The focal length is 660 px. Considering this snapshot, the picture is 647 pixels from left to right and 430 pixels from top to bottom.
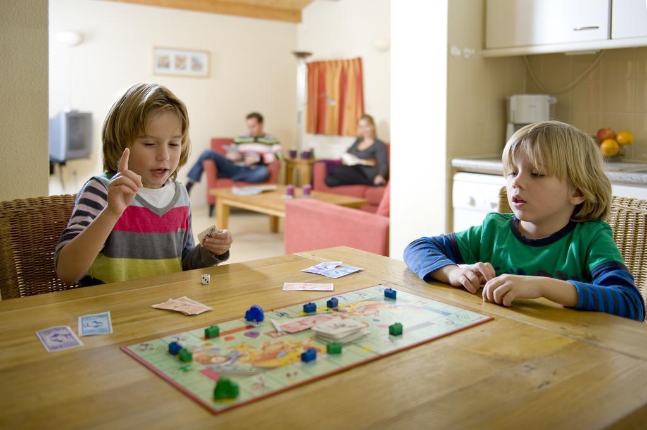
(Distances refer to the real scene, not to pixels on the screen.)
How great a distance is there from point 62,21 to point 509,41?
5586 mm

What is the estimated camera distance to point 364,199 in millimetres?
5570

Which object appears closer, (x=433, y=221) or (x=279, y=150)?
(x=433, y=221)

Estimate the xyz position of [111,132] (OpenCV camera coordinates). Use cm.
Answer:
(-54, -21, 167)

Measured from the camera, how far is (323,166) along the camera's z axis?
23.7 ft

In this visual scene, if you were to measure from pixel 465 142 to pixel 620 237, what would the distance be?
196cm

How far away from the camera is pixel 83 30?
746cm

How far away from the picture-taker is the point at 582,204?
153 cm

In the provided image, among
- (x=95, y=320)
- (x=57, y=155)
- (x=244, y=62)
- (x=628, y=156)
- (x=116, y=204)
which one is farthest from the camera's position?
(x=244, y=62)

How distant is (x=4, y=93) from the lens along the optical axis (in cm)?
215

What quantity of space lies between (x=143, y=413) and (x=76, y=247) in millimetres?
741

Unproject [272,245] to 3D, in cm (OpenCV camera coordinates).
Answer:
(-45, 27, 582)

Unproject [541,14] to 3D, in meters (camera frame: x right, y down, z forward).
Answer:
(1.10, -1.01, 3.31)

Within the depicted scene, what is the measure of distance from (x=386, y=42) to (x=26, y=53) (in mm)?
5502

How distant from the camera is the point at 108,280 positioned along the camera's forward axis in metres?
1.67

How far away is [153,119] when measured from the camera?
5.39ft

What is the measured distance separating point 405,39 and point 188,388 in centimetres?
315

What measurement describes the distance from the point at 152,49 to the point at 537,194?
23.4ft

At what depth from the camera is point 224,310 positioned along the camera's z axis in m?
1.23

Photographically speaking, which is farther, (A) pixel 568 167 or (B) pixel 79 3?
(B) pixel 79 3

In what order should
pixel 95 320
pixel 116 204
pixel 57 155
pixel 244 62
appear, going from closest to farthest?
1. pixel 95 320
2. pixel 116 204
3. pixel 57 155
4. pixel 244 62

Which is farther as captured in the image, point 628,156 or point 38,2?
point 628,156

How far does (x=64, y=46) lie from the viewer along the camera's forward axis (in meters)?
7.33
